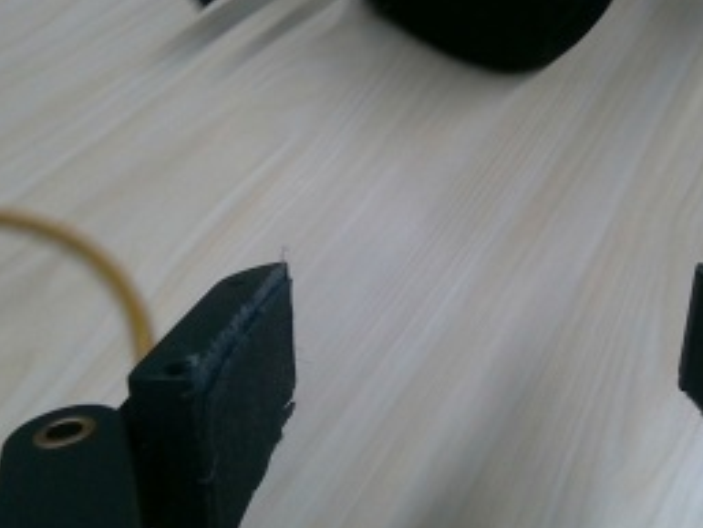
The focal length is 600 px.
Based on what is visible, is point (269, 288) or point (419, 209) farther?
point (419, 209)

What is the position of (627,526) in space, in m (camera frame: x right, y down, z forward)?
(0.073, 0.070, 0.149)

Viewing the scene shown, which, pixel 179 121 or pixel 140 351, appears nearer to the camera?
pixel 140 351

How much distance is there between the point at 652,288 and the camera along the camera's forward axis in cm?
18.9

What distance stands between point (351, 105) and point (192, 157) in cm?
6.6

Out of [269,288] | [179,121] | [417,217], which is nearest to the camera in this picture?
[269,288]

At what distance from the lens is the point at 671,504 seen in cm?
15.0

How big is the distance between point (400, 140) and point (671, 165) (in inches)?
4.26

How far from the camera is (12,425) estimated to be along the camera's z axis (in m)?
0.179

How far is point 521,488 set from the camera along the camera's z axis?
0.157 metres

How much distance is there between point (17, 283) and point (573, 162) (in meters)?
0.198

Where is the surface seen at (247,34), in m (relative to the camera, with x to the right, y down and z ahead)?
(-0.046, -0.104, 0.279)

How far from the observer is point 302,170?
8.99 inches

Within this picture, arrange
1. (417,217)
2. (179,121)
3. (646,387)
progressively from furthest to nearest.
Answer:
(179,121) > (417,217) > (646,387)

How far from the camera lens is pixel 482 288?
194 millimetres

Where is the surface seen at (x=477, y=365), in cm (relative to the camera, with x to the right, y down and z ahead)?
(3.9, 3.1, 17.8)

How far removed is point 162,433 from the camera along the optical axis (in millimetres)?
71

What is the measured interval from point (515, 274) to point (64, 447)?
0.510 feet

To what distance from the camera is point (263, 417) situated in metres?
0.088

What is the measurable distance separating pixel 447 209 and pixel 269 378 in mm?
138

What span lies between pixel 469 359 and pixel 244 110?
0.139 m

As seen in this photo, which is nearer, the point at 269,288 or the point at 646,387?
the point at 269,288

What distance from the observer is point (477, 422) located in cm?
16.8
